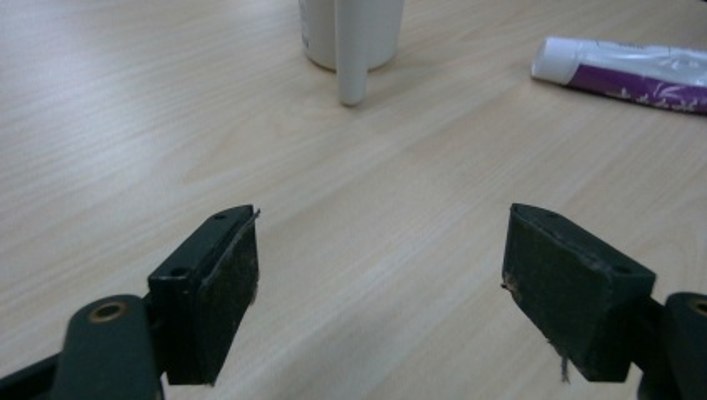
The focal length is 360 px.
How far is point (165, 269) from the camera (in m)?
0.067
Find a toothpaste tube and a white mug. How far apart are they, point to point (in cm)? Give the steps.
Toothpaste tube: at (651, 75), depth ≈ 23.6 cm
White mug: at (349, 27), depth ≈ 18.9 cm
Gap in the image plane ≈ 19.8 cm
Depth gap = 23.6 - 18.9 = 4.7 cm
Distance = sqrt(gap in the image plane^2 + depth gap^2) = sqrt(19.8^2 + 4.7^2) = 20.4 cm
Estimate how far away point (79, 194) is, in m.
0.179
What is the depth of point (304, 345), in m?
0.138
